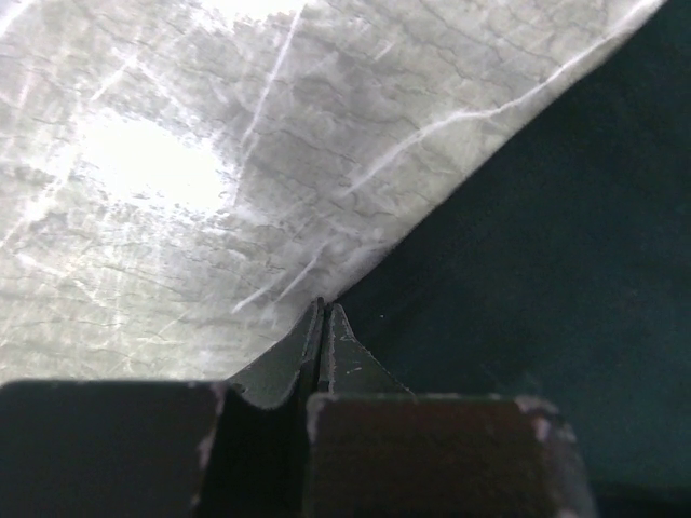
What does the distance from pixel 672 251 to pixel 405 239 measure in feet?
0.36

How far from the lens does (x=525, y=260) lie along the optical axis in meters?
0.16

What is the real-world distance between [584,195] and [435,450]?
14.6 cm

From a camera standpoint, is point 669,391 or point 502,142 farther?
point 669,391

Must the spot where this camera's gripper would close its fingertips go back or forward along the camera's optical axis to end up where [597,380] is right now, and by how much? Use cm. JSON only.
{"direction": "forward", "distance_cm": 3.9}

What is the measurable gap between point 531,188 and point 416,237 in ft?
0.14

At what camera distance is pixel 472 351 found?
0.561 feet

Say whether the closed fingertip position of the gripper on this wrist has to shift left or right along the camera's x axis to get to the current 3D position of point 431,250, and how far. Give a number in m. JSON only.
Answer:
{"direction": "right", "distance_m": 0.037}

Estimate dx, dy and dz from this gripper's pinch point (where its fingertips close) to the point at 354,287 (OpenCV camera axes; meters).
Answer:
(0.010, -0.008, 0.002)

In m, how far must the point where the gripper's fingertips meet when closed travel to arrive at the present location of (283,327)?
0.02

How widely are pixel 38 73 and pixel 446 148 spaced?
11.7 centimetres

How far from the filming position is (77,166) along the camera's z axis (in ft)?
0.40

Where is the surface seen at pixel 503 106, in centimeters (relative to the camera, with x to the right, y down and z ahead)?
(5.0, -4.8, 13.0)

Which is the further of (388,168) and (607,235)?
(607,235)

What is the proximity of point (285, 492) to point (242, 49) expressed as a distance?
0.11 meters

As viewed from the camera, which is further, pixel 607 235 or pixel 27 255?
pixel 607 235

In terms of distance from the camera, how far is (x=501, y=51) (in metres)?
0.12

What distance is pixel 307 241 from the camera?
141 mm

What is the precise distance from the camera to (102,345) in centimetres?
14.8

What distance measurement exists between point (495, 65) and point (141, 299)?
0.443 ft

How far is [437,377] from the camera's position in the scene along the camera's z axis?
175mm

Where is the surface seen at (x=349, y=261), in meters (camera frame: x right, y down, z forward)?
(0.002, 0.000, 0.146)

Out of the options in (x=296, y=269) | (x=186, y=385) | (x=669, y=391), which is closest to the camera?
(x=186, y=385)

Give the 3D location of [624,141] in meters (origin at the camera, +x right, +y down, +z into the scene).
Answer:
(0.095, -0.040, 0.141)

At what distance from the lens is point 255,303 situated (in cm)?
14.8

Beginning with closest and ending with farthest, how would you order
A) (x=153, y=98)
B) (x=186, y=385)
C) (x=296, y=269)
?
(x=186, y=385) < (x=153, y=98) < (x=296, y=269)

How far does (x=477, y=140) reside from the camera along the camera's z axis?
0.440ft
